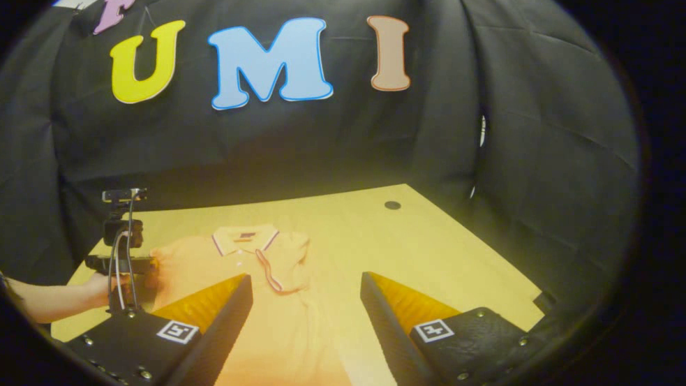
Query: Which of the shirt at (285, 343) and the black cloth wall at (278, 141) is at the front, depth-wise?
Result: Pretty sure it's the shirt.
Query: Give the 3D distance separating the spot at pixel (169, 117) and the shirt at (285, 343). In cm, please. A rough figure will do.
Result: About 69 cm, straight-line.
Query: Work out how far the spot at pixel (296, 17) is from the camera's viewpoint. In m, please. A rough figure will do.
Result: About 0.44 m from the camera.
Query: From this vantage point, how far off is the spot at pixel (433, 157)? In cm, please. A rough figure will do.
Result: About 75 cm from the camera.
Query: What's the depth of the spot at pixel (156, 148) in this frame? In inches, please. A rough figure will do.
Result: Estimated at 19 in.
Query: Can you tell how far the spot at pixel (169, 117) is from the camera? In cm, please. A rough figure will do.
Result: Approximately 47 cm.
